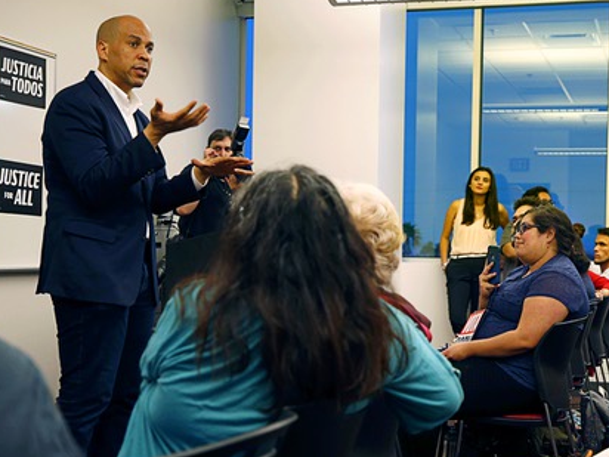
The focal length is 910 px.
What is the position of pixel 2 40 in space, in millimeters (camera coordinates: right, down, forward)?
(-1741, -1080, 5326)

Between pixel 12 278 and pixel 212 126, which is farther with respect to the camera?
pixel 212 126

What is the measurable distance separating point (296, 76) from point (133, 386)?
4.98 m

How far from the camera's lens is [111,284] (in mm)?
2954

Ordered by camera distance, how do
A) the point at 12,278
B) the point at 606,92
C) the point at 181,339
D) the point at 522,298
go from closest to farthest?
the point at 181,339 < the point at 522,298 < the point at 12,278 < the point at 606,92

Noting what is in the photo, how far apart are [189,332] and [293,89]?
6392 millimetres

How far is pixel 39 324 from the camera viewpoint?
18.7ft

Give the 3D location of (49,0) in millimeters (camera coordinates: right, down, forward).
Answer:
(-1597, -1424, 5793)

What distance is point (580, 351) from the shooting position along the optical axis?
171 inches

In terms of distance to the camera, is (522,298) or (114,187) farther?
(522,298)

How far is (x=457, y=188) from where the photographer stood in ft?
27.7

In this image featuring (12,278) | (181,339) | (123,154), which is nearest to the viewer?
(181,339)

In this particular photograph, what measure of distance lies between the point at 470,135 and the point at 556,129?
769 mm

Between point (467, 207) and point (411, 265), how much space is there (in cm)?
85

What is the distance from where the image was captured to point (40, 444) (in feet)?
2.88

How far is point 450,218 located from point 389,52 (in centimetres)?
154

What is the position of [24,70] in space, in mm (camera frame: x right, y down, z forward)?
(-1673, -943, 5511)

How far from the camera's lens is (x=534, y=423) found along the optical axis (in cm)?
340

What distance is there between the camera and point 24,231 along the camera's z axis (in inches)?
214

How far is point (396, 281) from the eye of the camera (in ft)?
26.7

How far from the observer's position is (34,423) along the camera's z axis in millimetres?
883

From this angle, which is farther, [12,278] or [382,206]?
[12,278]

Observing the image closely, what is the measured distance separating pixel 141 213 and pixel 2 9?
2788 mm
